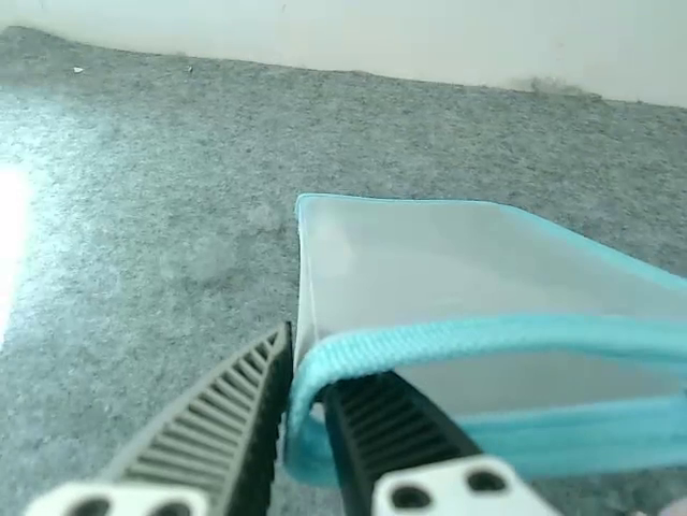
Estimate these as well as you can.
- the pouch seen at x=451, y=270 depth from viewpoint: 25 cm.
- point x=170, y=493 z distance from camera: 7 cm.
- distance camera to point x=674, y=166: 35 cm.
